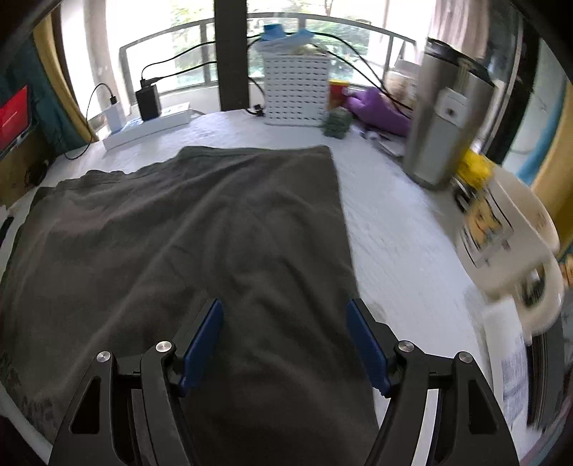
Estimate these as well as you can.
<question>what is distance of the surface at <396, 266> to the camera
Use millimeters. Just the number.</question>
<answer>155</answer>
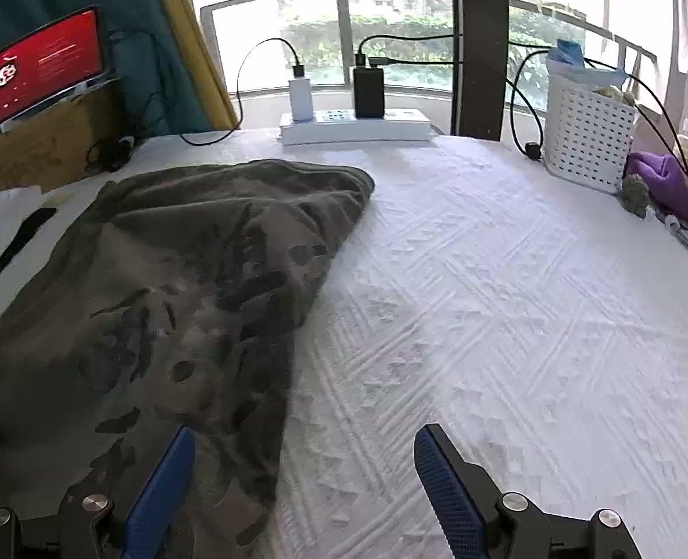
<question>what is distance of the surface at <328, 97> to the camera
Use millimeters. Just the number.</question>
<answer>1759</answer>
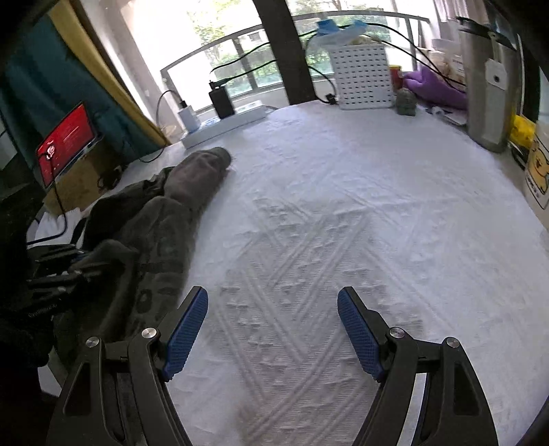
<question>what is distance of the surface at <305, 217> to the camera
Use millimeters. Just the number.</question>
<answer>176</answer>
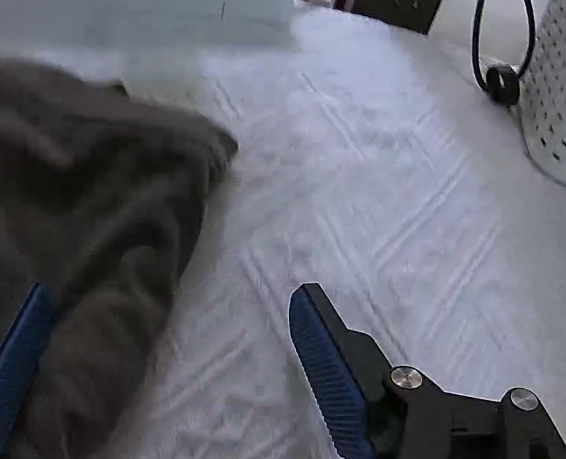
<question>what is distance of the surface at <486, 127> to the camera
Use millimeters. Just the number.</question>
<answer>218</answer>
